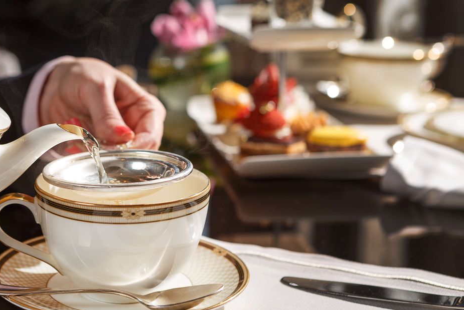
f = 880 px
Depth to the teacup at (116, 220), please.
A. 9.4 inches B. 4.9 inches C. 18.2 inches
C
Check whether the white saucer in background at (381, 111) lies at a greater depth than the silver spoon.
A. Yes B. No
A
What is the distance between the teacup at (116, 220) and the silver spoon at (147, 300), measured point to point?
A. 1.1 inches B. 0.4 inches C. 1.9 inches D. 0.7 inches
C
Distance of the white rectangular plate at (299, 161) from the lens?
A. 30.7 inches B. 17.8 inches
A
how much deeper in the frame is point (408, 89) than point (90, 263)
A. 13.6 inches B. 22.1 inches C. 5.2 inches D. 8.4 inches
B
